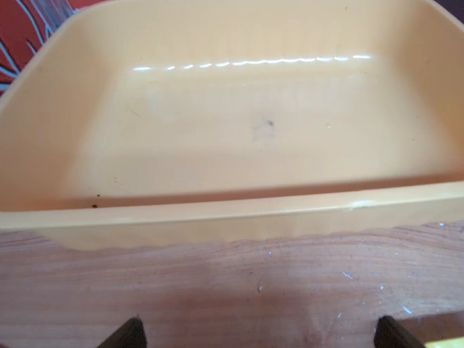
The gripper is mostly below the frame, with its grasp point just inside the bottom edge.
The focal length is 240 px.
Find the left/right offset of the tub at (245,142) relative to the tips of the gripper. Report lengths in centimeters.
left 1.1
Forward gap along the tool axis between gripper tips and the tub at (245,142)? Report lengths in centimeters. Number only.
15.6
